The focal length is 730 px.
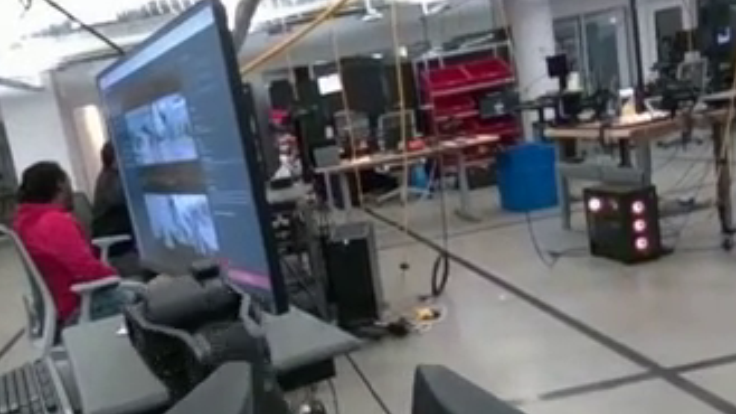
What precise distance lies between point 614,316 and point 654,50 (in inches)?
107.71

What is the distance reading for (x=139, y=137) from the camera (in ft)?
4.296

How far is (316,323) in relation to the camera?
4.280 feet

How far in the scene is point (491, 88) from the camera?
6.283 m

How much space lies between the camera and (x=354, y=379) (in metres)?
3.705

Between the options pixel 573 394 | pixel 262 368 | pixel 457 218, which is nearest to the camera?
pixel 262 368

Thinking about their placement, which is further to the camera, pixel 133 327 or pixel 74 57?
pixel 74 57

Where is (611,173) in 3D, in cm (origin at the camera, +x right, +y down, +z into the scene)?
(174.1, -22.7, 562.8)

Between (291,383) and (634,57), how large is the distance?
5.435 m

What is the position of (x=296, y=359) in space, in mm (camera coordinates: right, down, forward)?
(-117, 246, 1155)

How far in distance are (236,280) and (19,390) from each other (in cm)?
56.7

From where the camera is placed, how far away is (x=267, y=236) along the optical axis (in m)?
0.958

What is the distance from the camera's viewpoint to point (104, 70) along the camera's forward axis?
141.1 cm

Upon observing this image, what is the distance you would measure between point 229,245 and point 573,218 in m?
5.558

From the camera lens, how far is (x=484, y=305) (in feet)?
15.068

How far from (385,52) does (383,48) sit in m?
0.040

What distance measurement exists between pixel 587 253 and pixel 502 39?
1952mm

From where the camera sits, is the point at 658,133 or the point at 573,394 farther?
the point at 658,133

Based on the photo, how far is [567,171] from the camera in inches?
239.99

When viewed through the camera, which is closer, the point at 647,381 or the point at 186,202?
the point at 186,202

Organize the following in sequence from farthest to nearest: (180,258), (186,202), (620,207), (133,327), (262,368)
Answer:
(620,207)
(180,258)
(186,202)
(133,327)
(262,368)

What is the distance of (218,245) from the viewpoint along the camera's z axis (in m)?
1.099

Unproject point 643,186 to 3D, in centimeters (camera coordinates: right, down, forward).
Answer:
(177.9, -11.6, 510.4)
